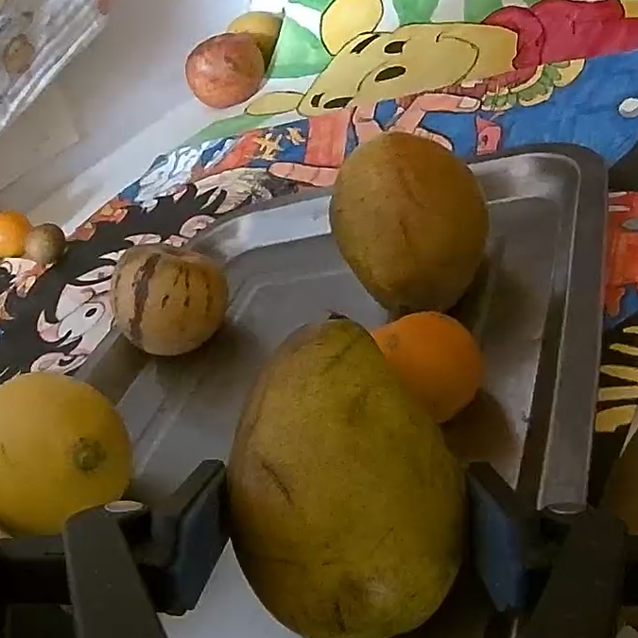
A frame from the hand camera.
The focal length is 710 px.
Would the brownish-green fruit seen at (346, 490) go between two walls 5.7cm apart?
yes
